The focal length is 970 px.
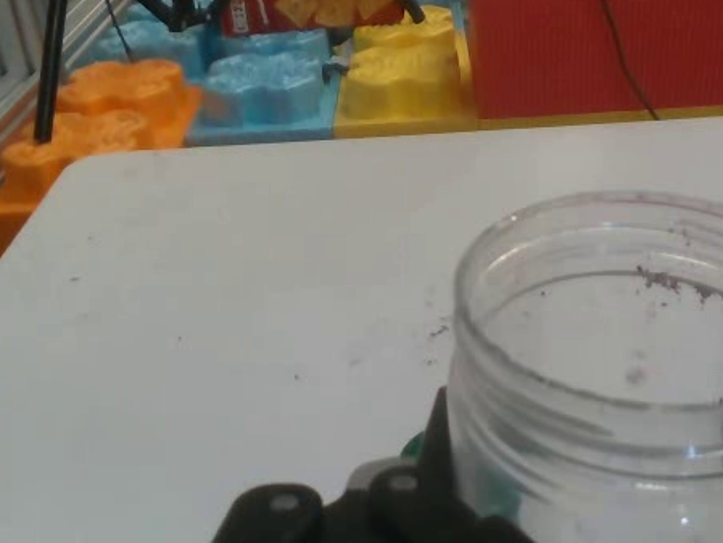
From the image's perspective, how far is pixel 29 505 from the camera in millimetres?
416

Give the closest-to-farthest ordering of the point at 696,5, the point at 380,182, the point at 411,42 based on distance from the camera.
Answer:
the point at 380,182, the point at 696,5, the point at 411,42

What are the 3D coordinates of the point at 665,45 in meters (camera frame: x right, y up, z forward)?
(0.284, 0.211, 0.894)

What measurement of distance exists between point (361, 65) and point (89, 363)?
1.873ft

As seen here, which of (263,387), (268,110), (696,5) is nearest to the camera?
(263,387)

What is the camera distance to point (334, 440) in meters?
0.430

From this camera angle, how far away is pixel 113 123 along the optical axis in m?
0.899

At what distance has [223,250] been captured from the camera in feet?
1.906

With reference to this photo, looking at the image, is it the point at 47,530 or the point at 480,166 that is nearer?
the point at 47,530

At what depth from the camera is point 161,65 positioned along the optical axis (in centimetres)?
101.9

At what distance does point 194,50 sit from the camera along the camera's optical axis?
3.547 ft

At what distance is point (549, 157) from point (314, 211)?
0.546ft

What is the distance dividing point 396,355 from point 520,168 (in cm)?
21.4

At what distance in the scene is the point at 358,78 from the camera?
96.2cm

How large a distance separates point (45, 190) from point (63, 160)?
3.0 cm

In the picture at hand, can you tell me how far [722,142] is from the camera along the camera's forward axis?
0.650 m

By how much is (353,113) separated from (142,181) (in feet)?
1.131

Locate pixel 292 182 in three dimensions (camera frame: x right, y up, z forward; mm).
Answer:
(-46, 59, 649)

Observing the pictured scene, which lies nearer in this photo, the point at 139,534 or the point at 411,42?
the point at 139,534

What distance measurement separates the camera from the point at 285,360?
0.484 m

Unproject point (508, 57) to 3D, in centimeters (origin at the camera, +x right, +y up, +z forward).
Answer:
(13.6, 20.0, 90.1)

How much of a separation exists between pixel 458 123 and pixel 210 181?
1.150 ft
